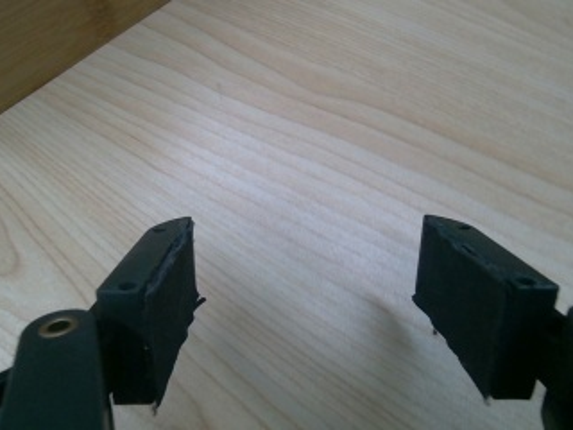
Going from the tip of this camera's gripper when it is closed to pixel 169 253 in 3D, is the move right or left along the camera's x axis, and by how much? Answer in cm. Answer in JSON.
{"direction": "left", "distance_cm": 2.9}

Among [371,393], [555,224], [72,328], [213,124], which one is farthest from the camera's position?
[213,124]

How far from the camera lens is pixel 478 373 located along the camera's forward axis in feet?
0.24

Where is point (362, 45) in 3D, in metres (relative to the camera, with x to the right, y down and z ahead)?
(0.035, -0.078, 0.180)

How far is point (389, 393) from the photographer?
0.344 feet

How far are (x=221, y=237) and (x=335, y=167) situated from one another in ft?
0.16

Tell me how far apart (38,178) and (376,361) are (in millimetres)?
131

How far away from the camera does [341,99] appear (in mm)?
162

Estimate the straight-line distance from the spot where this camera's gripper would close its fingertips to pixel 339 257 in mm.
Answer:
18

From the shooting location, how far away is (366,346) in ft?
0.36

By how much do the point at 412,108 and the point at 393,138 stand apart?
0.02m

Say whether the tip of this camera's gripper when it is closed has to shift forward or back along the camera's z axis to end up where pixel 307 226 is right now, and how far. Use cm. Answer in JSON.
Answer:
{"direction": "forward", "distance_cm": 1.8}

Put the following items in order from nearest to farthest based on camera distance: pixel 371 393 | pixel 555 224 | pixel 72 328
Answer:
pixel 72 328 < pixel 371 393 < pixel 555 224

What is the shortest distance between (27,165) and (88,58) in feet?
0.20

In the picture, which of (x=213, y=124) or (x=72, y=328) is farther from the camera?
(x=213, y=124)

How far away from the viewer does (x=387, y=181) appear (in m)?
0.14

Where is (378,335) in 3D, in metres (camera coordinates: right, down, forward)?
(0.026, 0.035, 0.112)

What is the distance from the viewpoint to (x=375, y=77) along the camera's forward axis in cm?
16.9

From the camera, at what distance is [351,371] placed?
10.7 centimetres

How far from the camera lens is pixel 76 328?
59 mm

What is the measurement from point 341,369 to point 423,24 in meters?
0.17

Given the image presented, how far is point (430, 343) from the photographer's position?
0.11 m

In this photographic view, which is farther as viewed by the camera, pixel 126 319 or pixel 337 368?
pixel 337 368

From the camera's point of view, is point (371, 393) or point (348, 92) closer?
point (371, 393)

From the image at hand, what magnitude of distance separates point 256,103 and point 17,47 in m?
0.10

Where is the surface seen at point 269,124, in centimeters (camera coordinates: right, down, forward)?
(-0.7, -3.6, 15.4)

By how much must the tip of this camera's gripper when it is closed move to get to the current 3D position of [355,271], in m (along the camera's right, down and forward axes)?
(0.016, 0.011, 0.010)
